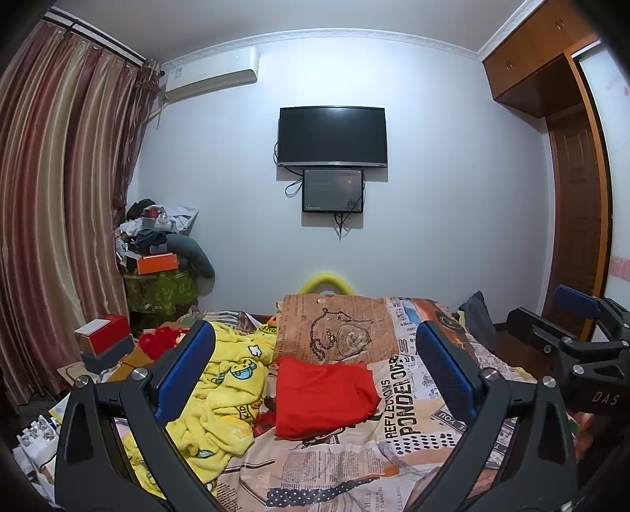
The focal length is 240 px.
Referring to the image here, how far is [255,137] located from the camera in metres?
1.540

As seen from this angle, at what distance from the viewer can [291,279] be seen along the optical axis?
1.697 m

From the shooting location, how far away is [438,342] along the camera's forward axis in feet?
0.311

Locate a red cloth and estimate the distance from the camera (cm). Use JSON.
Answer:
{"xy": [323, 394], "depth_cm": 49.3}

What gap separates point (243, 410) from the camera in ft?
1.398

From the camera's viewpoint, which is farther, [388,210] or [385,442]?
[388,210]

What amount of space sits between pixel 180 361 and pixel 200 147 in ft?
6.236

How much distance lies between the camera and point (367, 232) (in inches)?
63.89

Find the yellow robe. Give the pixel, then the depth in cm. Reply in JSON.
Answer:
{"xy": [221, 394], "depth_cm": 44.7}

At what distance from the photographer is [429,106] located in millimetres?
1437

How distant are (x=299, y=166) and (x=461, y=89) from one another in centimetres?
155.6

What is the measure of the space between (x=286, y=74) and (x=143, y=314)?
6.676ft

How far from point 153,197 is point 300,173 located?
1232mm

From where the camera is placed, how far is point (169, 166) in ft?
5.217

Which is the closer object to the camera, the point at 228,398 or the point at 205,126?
the point at 228,398

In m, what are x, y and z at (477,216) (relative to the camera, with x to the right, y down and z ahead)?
(1.277, -0.301, 1.562)

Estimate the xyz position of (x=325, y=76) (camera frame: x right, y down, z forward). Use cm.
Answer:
(8.3, -132.8, 143.7)

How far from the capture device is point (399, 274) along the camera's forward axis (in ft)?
5.460
